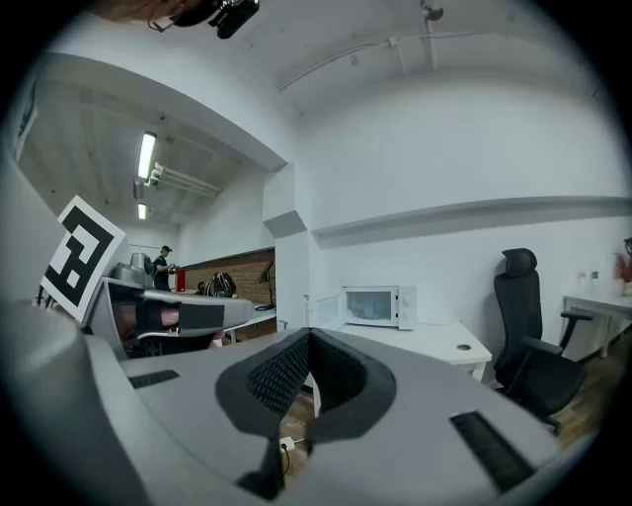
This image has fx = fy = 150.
[request] Where in the image can you see the microwave? It may not be in the frame, in which case answer absent.
[reply] (375,307)
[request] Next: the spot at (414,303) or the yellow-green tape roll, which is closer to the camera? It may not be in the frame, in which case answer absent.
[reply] absent
